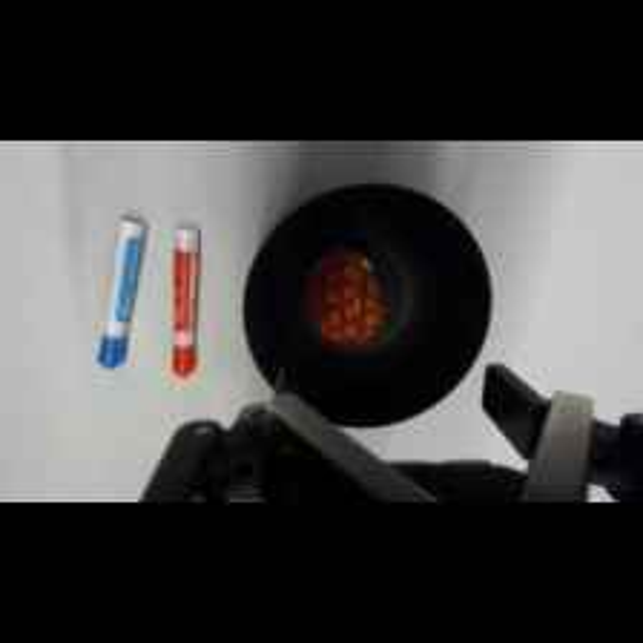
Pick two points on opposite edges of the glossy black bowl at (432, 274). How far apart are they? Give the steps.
Actual size ≈ 17.1 cm
Edges: (267, 239), (469, 364)
Size in the image = √((469 − 267)² + (364 − 239)²) = 238 px
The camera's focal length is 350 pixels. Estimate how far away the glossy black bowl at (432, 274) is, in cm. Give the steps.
Distance from the camera = focal length × actual size / size in the image = 350 × 17.1 / 238 = 25.1 cm
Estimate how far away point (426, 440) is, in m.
0.341
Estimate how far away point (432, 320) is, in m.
0.285
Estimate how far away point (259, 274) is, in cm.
23.7
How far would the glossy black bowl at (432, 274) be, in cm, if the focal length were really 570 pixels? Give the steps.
Distance from the camera = focal length × actual size / size in the image = 570 × 17.1 / 238 = 41.0 cm
